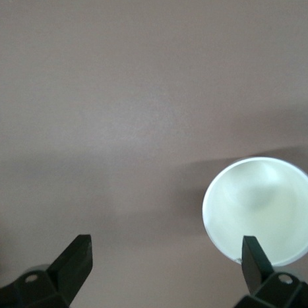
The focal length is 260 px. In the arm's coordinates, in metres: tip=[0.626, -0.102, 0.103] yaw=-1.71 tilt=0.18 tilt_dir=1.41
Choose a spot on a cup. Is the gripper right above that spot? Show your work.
Cup: pixel (262, 210)
Where the gripper would land: (191, 203)
Offset right in the picture ≈ 0.071 m
Offset up in the picture ≈ -0.001 m
Picture right, in the arm's axes = (cos(yaw), sin(yaw)) = (cos(-1.71), sin(-1.71)) = (-0.139, -0.990)
Picture up, in the arm's axes = (-sin(yaw), cos(yaw)) = (0.990, -0.139)
Move = offset right · picture right + offset up · picture up = 0.071 · (-0.139, -0.990) + (-0.001) · (0.990, -0.139) = (-0.011, -0.070) m
New position = tip + move = (0.626, -0.102) + (-0.011, -0.070) = (0.615, -0.172) m
Length of the move = √((-0.011)² + (-0.070)²) = 0.071 m
Lined up (within 0.02 m)? 0.071 ≥ 0.02, so no
